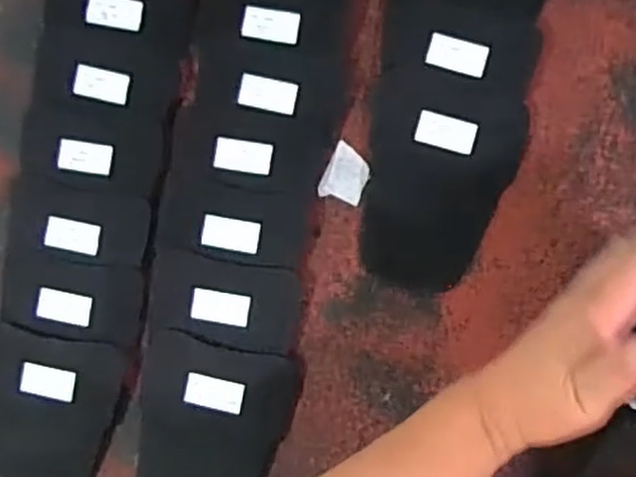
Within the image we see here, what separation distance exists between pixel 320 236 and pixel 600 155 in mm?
195

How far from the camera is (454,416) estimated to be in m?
0.38

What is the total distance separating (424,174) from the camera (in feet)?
1.62

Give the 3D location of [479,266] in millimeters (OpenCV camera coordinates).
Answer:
(109, 19, 480)

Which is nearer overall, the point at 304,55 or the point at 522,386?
the point at 522,386

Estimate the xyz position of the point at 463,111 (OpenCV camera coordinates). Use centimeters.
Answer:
(9.9, -8.4, 49.0)

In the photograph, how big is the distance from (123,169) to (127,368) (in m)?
0.14

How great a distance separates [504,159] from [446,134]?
42mm

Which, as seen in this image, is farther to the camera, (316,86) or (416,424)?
(316,86)

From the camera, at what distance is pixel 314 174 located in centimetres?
51.1

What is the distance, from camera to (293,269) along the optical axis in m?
0.50

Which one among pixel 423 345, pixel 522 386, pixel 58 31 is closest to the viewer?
pixel 522 386

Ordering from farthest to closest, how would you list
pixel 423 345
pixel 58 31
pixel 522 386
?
pixel 58 31 > pixel 423 345 > pixel 522 386

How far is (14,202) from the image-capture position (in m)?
0.54

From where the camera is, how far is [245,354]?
0.49 meters

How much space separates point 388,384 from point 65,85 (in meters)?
0.31

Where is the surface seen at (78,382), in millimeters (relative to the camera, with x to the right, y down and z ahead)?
(-164, 101, 512)

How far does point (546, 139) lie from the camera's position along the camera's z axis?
1.583ft

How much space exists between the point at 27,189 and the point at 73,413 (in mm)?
161

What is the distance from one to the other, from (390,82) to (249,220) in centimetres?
13.4

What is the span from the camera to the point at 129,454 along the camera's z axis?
50.3 cm

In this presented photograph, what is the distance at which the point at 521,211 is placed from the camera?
480 millimetres

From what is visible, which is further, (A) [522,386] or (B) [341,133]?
(B) [341,133]
